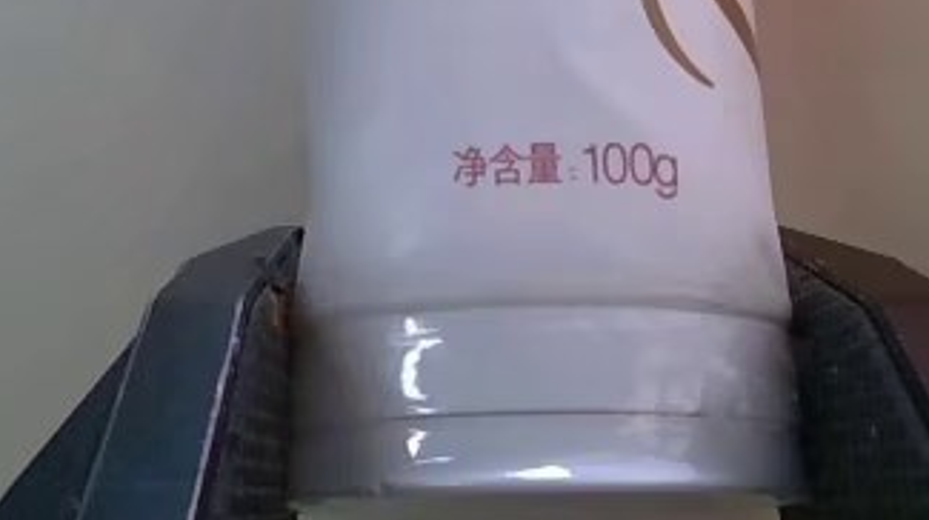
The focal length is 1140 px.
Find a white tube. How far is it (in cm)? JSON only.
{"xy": [544, 284], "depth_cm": 7.9}
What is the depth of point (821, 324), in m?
0.080
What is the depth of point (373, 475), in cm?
7.7
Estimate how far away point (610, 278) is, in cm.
7.9
